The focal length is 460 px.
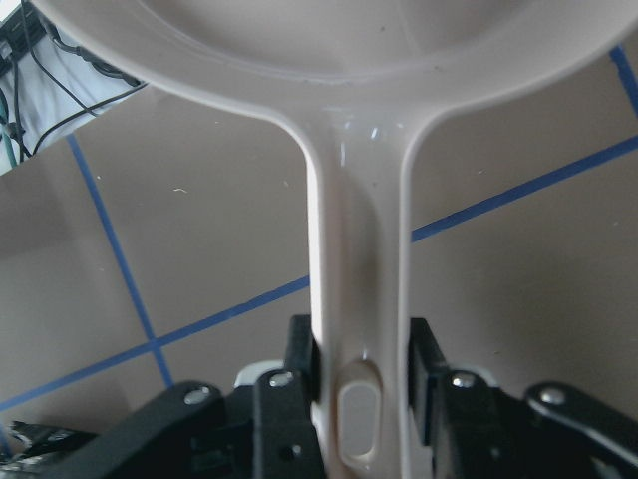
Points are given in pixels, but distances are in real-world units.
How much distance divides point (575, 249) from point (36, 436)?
56.6 centimetres

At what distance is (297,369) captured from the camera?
0.110 m

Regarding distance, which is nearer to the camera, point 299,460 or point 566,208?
point 299,460

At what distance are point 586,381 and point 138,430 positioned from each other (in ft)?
1.191

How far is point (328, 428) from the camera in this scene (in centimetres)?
14.1

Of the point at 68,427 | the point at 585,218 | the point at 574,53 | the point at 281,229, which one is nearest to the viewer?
the point at 574,53

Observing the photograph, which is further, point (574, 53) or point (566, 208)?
point (566, 208)

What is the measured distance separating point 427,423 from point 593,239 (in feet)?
0.963

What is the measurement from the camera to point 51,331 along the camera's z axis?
19.45 inches

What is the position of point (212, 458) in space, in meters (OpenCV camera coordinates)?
(-0.024, 0.048, 0.101)

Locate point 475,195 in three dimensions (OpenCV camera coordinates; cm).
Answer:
(11.9, -3.4, 36.1)

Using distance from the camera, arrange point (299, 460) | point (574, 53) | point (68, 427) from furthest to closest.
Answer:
point (68, 427), point (574, 53), point (299, 460)

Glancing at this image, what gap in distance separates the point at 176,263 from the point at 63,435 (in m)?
0.235

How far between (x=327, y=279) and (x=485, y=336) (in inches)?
10.75

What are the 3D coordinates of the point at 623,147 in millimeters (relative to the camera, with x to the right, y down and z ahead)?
(220, -67, 337)

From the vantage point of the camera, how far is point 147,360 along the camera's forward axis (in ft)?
1.507

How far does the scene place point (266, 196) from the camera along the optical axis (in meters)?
0.414

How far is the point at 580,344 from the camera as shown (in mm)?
353

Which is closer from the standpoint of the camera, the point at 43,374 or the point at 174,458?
the point at 174,458

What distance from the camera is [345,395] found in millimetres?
137

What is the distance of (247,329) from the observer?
0.425m

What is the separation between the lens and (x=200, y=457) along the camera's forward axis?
0.100m

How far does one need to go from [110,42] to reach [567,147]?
0.326 m
